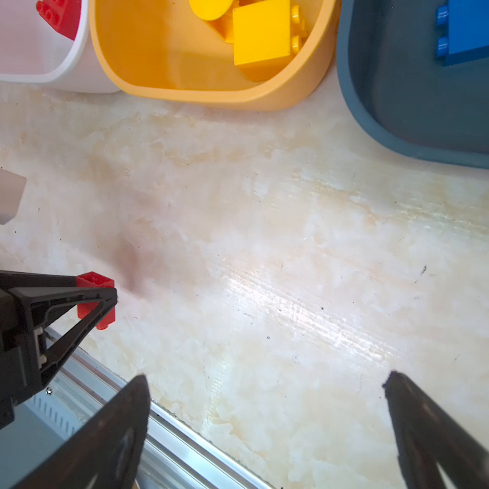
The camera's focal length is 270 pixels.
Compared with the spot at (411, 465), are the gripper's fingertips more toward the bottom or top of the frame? top
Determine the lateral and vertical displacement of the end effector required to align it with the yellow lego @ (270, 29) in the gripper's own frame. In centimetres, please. right by 0.5, then up by 11.7
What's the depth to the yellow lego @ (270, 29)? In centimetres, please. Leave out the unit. 17.0
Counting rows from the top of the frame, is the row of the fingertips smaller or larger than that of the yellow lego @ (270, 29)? larger
